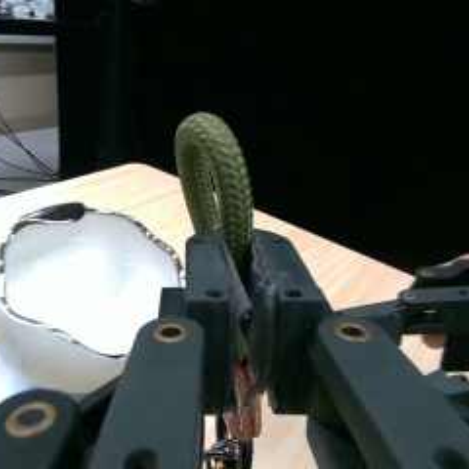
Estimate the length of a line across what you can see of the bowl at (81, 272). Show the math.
Physical span ≈ 13.2 cm
Edges: (18, 370), (124, 215)
Span in pixels = √((124 − 18)² + (370 − 215)²) = 188 px
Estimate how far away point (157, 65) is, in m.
1.282
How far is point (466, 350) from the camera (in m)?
0.207
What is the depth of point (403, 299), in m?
0.194
